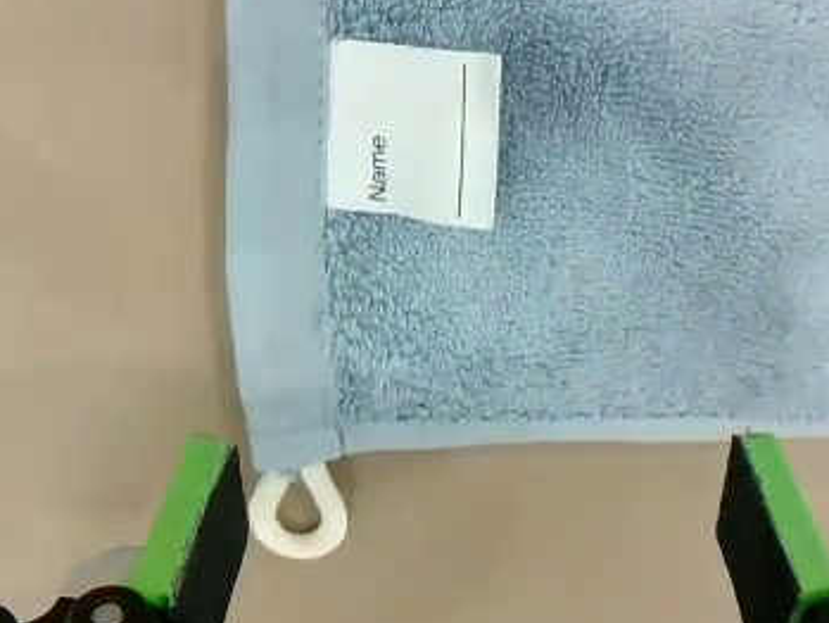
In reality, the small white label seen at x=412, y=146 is 31 mm wide.
